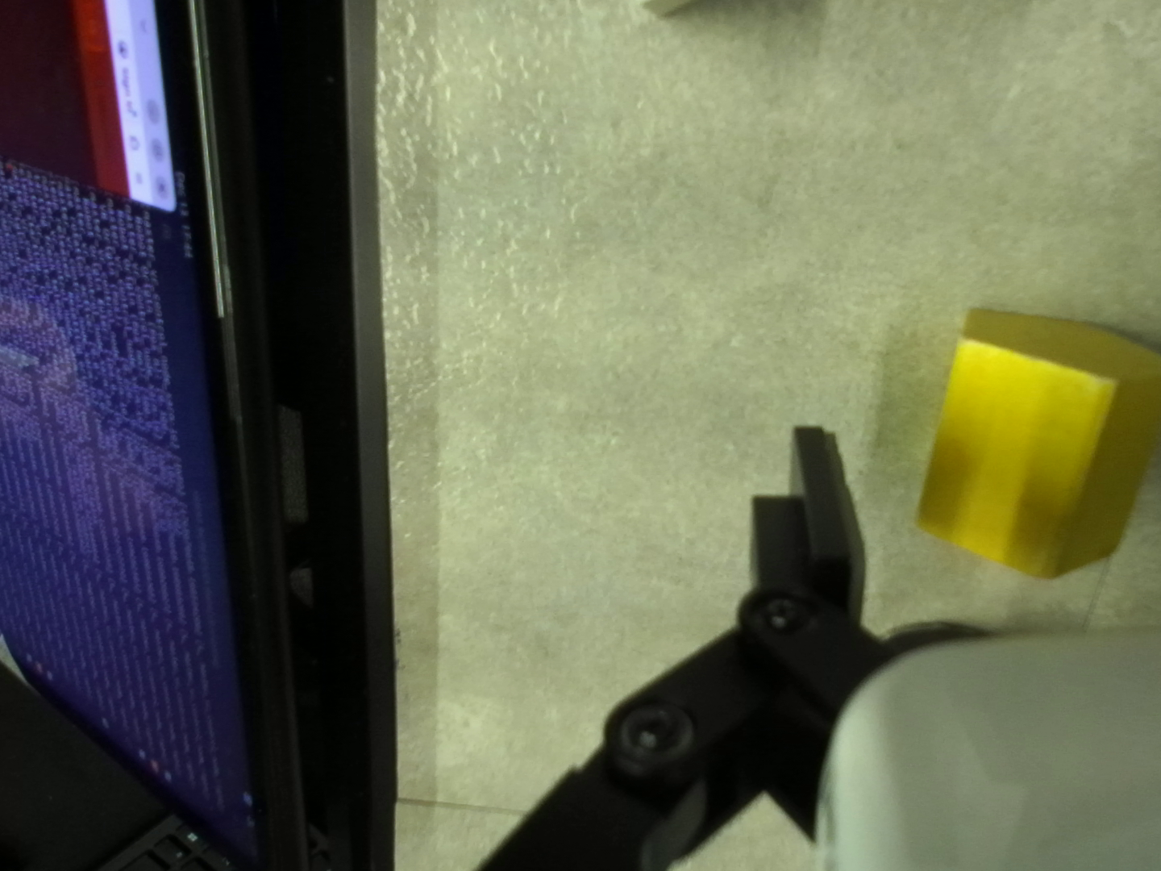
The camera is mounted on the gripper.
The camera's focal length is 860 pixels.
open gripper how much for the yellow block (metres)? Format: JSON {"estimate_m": 0.039}
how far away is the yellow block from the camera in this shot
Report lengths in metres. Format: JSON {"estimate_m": 0.150}
